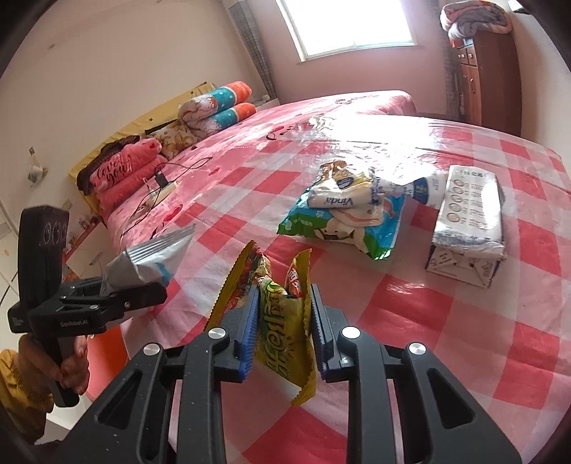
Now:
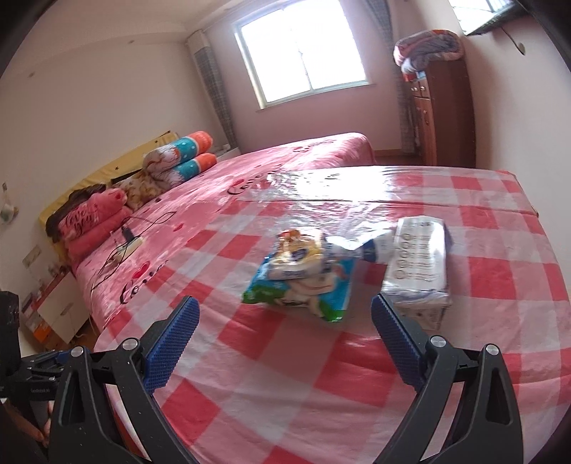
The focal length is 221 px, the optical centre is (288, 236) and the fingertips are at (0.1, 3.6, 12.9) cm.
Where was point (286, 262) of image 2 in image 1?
[331, 188]
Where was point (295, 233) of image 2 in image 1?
[340, 163]
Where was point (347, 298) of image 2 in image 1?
[394, 236]
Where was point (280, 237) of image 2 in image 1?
[324, 167]
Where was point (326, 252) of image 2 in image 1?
[376, 182]
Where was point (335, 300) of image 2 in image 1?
[382, 236]
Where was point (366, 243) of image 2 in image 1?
[417, 180]
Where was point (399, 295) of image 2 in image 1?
[454, 237]
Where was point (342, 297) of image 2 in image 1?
[390, 233]
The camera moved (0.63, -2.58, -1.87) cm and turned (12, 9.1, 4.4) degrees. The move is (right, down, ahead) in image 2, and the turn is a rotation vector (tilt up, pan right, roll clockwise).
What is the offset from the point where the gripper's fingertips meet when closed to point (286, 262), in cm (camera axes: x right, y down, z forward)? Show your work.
In image 1: (331, 188)
Lens distortion: small
Without the rotation = (331, 188) rotated by (-12, -9.1, -4.4) degrees = (293, 234)
Disparity in y = 234 - 262 = -28 px
Pixels from centre = 234 - 236 = -2 px
Depth = (focal length * move down - pixels from centre * move ahead) / disparity = (221 * (-2.58) - (-2) * (-1.87)) / (-28) = (-570.18 - 3.74) / (-28) = -573.92 / (-28) = 20.5 cm
Right of the camera = (x - centre x) * depth / focal length = (286 - 288) * 20.5 / 221 = -0.2 cm
Down from the camera = (y - centre y) * depth / focal length = (262 - 236) * 20.5 / 221 = 2.4 cm
From the fingertips = (right, down, depth) - fingertips = (-0.2, 2.4, 20.5) - (0.1, 3.6, 12.9) = (-0.3, -1.2, 7.6) cm
Between the fingers? no
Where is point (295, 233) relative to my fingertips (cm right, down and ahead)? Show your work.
In image 1: (340, 163)
Lens distortion: too large to triangulate
Estimated depth: about 23.5 cm
Right of the camera = (x - centre x) * depth / focal length = (295 - 288) * 23.5 / 221 = 0.7 cm
Down from the camera = (y - centre y) * depth / focal length = (233 - 236) * 23.5 / 221 = -0.3 cm
From the fingertips = (right, down, depth) - fingertips = (0.7, -0.3, 23.5) - (0.1, 3.6, 12.9) = (0.6, -3.9, 10.6) cm
Between the fingers? no
